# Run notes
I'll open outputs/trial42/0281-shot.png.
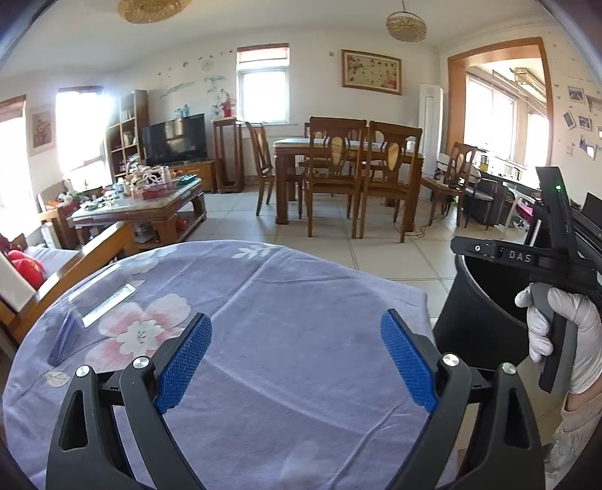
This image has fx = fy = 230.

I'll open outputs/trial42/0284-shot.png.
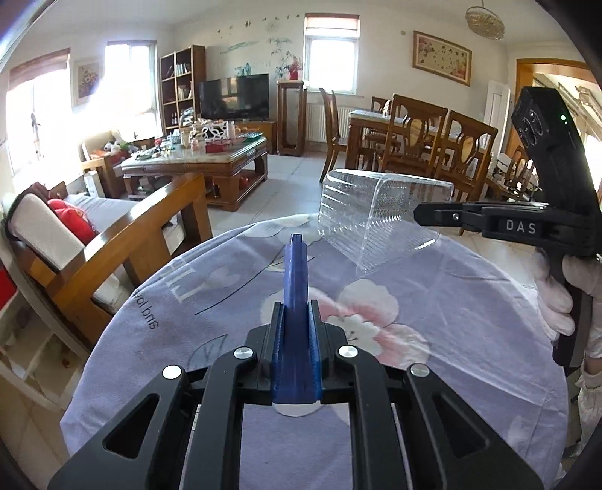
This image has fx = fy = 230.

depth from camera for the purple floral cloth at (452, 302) about 0.23 m
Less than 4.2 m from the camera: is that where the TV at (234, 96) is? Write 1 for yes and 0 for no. 1
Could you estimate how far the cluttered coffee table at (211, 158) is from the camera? about 1.60 m
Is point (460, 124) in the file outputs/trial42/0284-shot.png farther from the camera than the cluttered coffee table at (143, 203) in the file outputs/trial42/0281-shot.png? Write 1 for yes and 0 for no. 0
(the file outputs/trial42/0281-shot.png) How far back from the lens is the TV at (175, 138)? about 3.02 m
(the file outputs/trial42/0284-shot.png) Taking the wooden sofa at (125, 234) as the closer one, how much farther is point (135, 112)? about 2.03 m
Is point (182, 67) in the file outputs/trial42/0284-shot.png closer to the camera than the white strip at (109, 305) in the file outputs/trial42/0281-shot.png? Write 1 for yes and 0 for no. 0
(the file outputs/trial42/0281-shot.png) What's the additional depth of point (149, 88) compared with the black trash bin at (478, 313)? about 2.52 m
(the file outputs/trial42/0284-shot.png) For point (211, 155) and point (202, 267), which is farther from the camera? point (211, 155)
